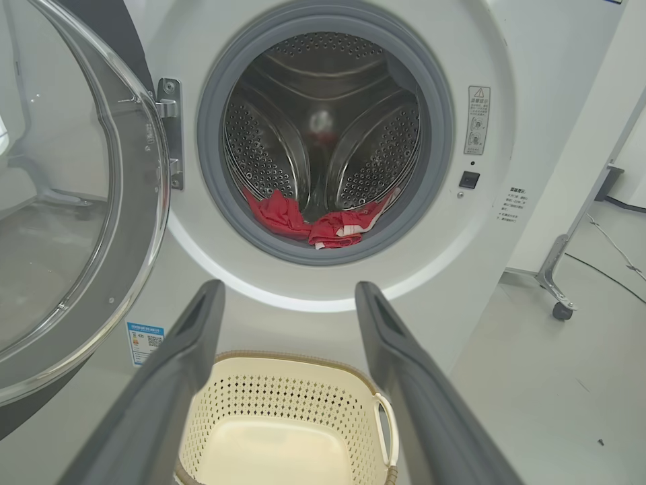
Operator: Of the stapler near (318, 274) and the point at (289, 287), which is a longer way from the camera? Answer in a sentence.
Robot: The camera can't see the stapler from here.
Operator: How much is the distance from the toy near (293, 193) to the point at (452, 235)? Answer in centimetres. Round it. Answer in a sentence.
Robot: I don't see any toy in this image.
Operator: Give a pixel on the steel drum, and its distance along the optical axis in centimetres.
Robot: (329, 128), 69 centimeters
